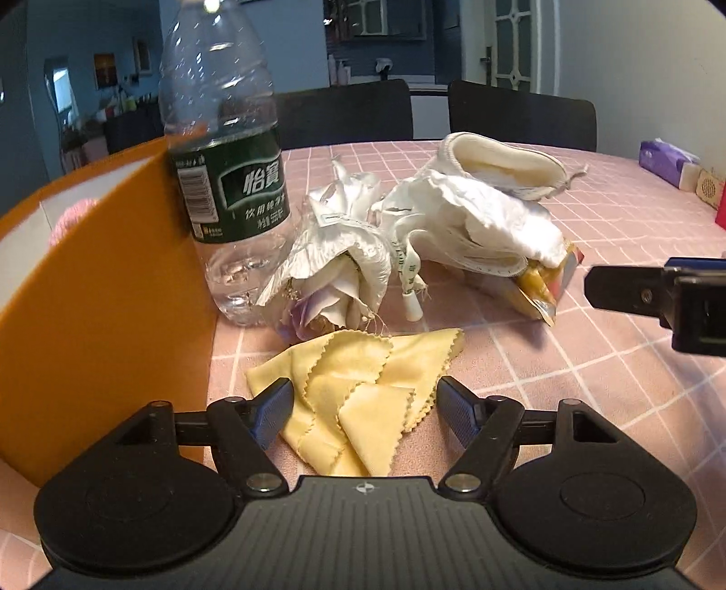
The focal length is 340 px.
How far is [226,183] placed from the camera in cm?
15.1

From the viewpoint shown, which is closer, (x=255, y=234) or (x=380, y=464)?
(x=380, y=464)

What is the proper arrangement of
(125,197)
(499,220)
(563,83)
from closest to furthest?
(125,197) < (499,220) < (563,83)

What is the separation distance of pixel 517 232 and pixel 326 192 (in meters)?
0.11

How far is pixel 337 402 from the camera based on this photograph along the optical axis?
0.14 metres

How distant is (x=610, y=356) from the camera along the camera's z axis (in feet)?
0.56

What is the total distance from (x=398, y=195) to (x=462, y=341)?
0.09 m

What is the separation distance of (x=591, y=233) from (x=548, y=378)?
0.733 feet

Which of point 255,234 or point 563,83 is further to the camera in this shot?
point 563,83

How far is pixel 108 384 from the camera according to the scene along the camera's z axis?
7.8cm

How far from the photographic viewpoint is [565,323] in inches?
7.79

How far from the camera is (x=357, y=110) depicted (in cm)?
61.3

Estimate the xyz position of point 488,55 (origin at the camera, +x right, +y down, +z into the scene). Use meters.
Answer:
(0.672, -1.400, 1.447)

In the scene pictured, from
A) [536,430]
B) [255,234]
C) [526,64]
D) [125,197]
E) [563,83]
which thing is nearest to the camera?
[536,430]

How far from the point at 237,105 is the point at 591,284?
7.06 inches

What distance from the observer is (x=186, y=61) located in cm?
11.4

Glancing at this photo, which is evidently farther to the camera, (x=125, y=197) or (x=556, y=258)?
(x=556, y=258)

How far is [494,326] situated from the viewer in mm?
200

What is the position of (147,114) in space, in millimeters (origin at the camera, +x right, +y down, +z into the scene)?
(-2042, -1736, 2252)

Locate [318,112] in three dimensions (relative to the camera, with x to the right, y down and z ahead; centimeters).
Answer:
(-10.3, -38.7, 60.6)

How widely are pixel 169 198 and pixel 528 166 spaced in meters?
0.21

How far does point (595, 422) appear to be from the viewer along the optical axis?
72 millimetres

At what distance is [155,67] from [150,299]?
434.0 centimetres
